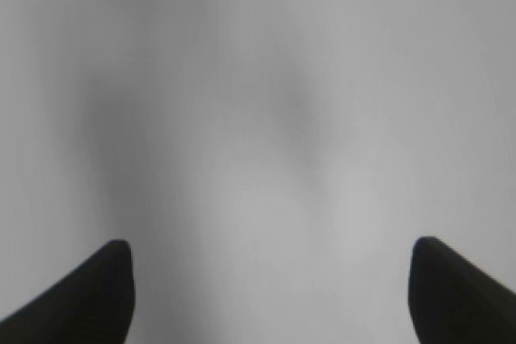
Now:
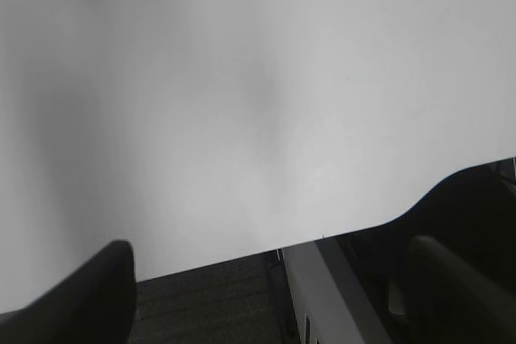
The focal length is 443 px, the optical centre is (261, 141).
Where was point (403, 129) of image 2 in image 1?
out of view
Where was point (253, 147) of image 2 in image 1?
out of view
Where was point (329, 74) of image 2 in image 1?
out of view
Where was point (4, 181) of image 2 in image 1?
out of view
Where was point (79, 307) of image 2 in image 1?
on the gripper
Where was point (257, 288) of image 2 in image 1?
out of view
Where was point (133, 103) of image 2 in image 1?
out of view
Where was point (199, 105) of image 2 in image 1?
out of view
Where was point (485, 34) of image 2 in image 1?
out of view
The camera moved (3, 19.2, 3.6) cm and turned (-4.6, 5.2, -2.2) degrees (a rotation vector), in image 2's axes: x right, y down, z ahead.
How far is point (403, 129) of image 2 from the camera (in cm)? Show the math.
Match in image 1: out of view, so can't triangulate
Depth: about 29.8 cm
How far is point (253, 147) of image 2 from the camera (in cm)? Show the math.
Match in image 1: out of view, so can't triangulate
Depth: about 29.6 cm
